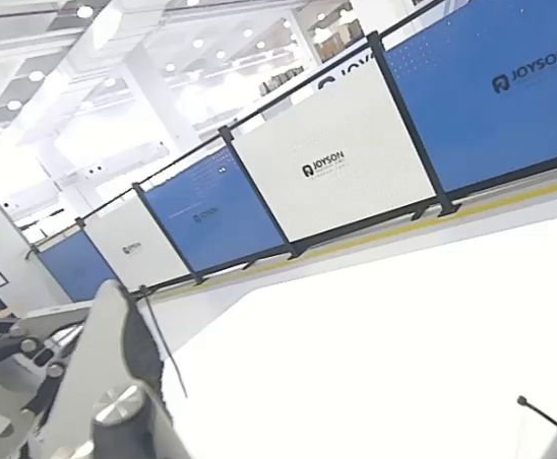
Question: What's the camera's distance to the point at column 326, row 131 (m)? Tell me briefly.
Answer: About 2.88 m from the camera.

Question: Estimate how far from the lens the point at column 23, row 12 is. Measure in m. Tell me briefly.
Answer: About 7.35 m.

Question: Hey, which is nearer the camera, the point at column 158, row 35 or the point at column 499, row 112? Tell me briefly.
Answer: The point at column 499, row 112, by the look of it.

Question: Give the depth of the point at column 531, row 413 relative to the camera. Measure in m. Tell me briefly.
Answer: About 0.28 m from the camera.

Question: Is the point at column 462, row 248 farther from the camera than the point at column 284, row 132, or is it the other way around? Tell me briefly.
Answer: The more distant is the point at column 284, row 132.

